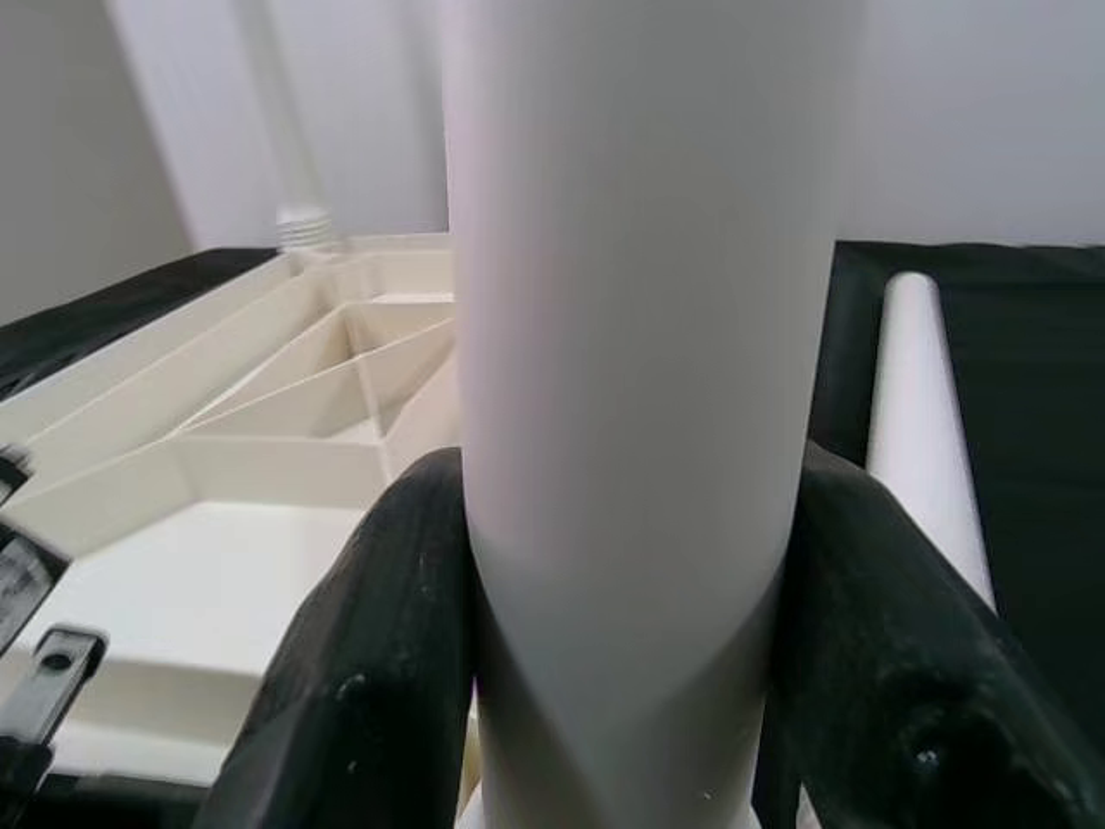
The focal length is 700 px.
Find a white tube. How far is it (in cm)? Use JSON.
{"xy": [643, 147], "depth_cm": 5.3}
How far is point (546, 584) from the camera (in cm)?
6.3
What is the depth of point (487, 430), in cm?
6.3
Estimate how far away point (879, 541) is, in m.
0.062
